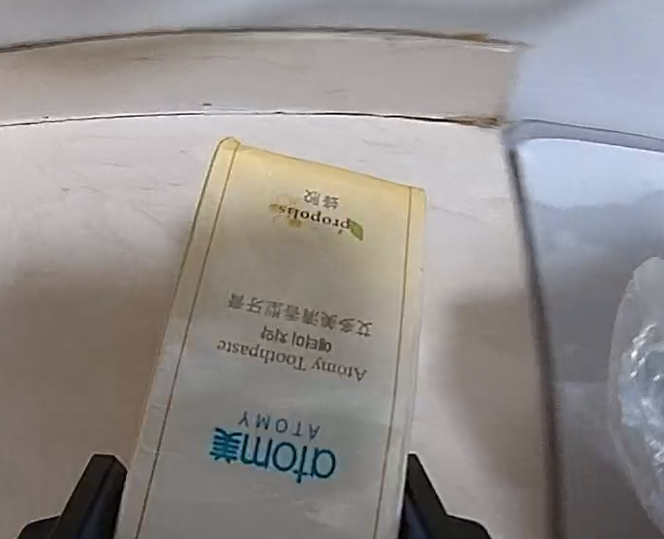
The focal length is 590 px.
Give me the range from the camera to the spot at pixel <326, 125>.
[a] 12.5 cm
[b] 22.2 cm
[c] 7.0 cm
[b] 22.2 cm
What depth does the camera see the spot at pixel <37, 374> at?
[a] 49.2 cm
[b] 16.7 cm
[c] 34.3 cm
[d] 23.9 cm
[b] 16.7 cm
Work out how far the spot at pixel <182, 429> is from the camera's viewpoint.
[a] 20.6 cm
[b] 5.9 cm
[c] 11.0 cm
[c] 11.0 cm
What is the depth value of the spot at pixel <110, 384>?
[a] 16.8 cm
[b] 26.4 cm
[a] 16.8 cm
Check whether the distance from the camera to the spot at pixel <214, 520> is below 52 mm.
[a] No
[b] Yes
[a] No
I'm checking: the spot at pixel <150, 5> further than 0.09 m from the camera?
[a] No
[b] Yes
[b] Yes
